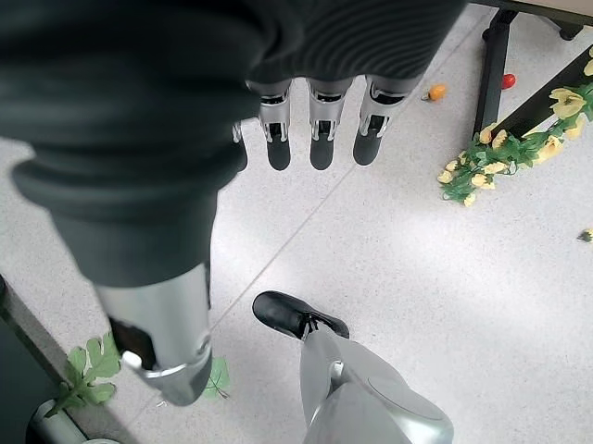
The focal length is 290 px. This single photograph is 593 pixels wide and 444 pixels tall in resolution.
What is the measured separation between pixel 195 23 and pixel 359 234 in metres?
0.569

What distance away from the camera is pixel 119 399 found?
1.862ft

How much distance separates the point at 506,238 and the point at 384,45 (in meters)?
0.627

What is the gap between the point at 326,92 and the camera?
142 millimetres

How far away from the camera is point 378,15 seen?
7.5cm

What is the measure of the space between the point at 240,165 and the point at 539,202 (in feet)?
2.336

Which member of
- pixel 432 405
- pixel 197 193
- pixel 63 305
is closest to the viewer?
pixel 197 193

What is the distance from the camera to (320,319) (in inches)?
20.65

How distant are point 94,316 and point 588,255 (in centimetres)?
97.2

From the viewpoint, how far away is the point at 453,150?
1.963ft

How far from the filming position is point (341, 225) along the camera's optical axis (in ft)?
1.950

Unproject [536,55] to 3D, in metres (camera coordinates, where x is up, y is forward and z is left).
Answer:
(0.387, 0.617, -0.545)

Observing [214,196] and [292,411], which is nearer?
[214,196]

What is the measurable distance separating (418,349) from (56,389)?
2.170 ft

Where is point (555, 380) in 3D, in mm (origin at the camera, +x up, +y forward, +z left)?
(-261, 519, -491)

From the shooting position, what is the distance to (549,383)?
0.519 meters

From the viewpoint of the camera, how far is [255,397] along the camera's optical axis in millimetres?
554

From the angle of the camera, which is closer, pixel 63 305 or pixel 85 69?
pixel 85 69

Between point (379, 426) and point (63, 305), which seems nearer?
point (379, 426)

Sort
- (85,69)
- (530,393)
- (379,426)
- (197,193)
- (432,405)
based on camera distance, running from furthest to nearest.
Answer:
(530,393) → (432,405) → (379,426) → (197,193) → (85,69)

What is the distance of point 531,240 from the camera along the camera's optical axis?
1.832 feet

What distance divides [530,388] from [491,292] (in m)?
0.179

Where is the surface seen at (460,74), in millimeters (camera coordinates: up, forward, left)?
(345, 624, -379)
